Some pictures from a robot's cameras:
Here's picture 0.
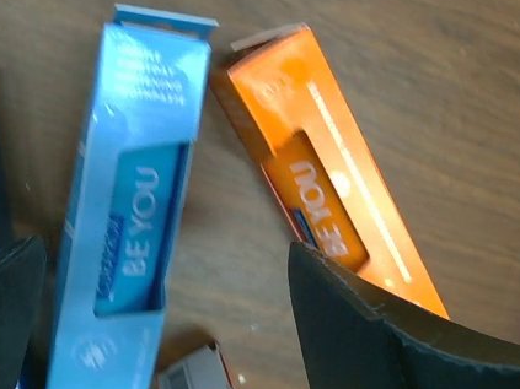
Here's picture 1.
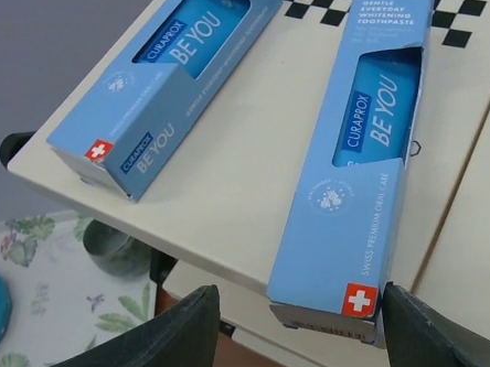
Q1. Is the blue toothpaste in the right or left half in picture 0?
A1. left

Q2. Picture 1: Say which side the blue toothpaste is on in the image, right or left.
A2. right

